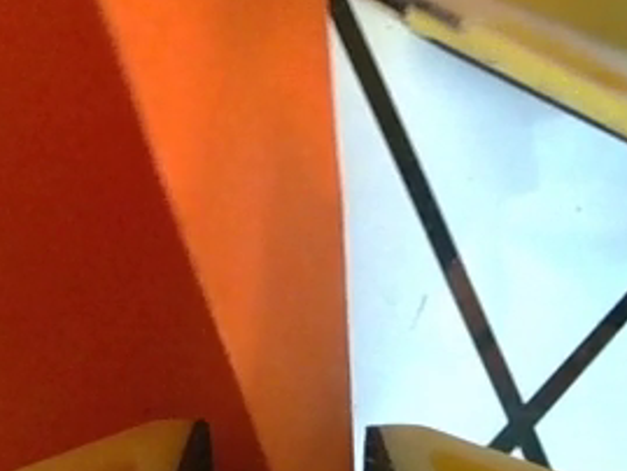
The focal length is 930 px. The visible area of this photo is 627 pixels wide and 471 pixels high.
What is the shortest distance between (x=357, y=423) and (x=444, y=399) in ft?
0.048

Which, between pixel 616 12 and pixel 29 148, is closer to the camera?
pixel 616 12

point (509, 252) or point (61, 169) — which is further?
point (509, 252)

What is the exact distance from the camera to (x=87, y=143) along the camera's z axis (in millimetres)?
89

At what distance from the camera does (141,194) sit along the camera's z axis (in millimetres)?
92

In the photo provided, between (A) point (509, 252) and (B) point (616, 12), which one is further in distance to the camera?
(A) point (509, 252)

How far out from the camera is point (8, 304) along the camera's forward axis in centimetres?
8.8

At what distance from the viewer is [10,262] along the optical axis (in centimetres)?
8.8

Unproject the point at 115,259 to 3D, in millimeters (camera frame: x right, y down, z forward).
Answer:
(-20, 2, 92)

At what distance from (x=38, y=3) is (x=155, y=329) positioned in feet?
0.113

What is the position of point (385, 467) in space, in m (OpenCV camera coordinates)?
(0.006, 0.020, 0.085)

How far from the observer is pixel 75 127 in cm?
8.8

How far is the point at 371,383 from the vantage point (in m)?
0.119

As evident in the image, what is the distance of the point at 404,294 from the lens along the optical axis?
0.400ft

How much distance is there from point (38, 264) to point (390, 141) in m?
0.050

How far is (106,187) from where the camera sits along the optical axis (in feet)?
0.297

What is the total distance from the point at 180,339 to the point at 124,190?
1.7 centimetres

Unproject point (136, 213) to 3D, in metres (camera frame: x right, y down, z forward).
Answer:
(-0.018, -0.002, 0.092)

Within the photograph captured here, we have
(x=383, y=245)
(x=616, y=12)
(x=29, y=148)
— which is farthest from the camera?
(x=383, y=245)

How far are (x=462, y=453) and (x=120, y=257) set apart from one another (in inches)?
1.47

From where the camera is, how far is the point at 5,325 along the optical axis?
0.290 feet

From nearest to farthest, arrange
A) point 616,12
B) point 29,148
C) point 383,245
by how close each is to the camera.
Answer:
point 616,12, point 29,148, point 383,245
